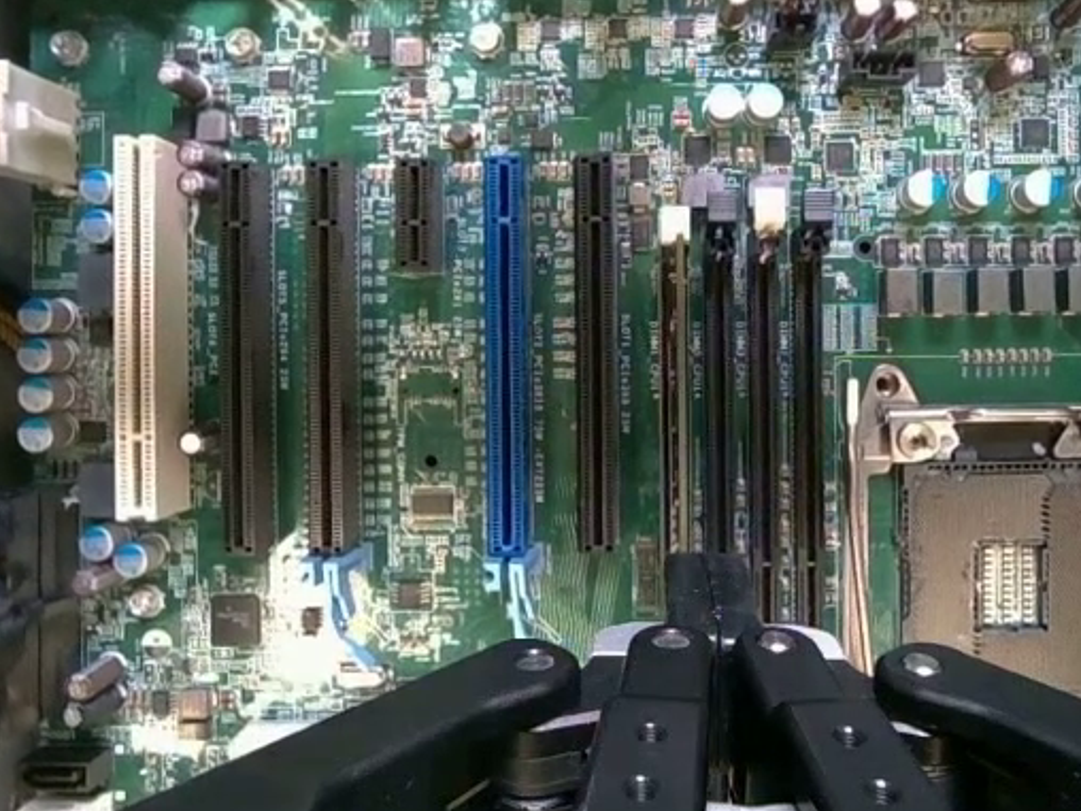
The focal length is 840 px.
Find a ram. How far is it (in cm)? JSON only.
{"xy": [673, 367], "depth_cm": 18.9}
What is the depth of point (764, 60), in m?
0.195
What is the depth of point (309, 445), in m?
0.191
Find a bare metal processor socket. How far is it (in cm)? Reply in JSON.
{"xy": [1005, 556], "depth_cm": 19.3}
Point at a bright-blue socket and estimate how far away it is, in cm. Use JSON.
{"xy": [507, 354], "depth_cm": 18.8}
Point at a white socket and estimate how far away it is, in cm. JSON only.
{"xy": [145, 333], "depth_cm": 18.2}
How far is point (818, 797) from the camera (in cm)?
7.6
